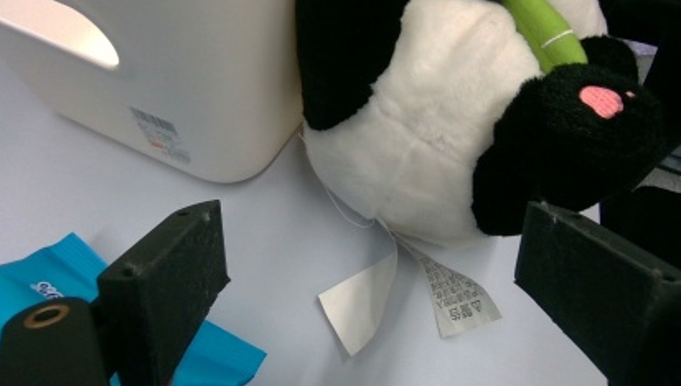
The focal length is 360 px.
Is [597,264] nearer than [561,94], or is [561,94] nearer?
[597,264]

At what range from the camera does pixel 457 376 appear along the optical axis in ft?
0.59

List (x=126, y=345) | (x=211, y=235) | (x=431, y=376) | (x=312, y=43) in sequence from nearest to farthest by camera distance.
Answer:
(x=126, y=345), (x=211, y=235), (x=312, y=43), (x=431, y=376)

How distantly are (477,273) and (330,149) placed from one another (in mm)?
116

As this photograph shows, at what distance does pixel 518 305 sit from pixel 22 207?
11.44 inches

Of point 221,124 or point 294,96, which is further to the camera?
point 294,96

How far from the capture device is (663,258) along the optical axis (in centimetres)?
28.4

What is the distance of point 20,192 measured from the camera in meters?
0.21

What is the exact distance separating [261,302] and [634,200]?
38.7cm

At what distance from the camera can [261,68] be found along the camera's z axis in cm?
15.2

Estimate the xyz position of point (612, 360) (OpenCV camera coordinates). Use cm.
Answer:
(5.2, 3.2, 6.7)

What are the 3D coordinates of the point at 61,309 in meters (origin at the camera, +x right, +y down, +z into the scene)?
(-0.048, 0.020, 0.061)

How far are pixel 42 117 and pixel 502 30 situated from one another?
282 millimetres

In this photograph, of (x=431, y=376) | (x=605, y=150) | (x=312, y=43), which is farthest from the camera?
(x=431, y=376)

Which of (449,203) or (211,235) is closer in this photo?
(211,235)

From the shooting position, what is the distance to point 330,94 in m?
0.15

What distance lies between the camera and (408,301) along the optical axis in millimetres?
198

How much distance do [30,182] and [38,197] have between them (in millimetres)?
13

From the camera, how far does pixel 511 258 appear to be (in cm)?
21.7

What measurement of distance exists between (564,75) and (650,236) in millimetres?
288

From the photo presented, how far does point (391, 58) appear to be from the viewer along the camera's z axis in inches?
5.88

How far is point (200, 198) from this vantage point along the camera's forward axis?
0.22m

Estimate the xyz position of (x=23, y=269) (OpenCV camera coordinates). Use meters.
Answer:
(-0.125, 0.030, 0.140)
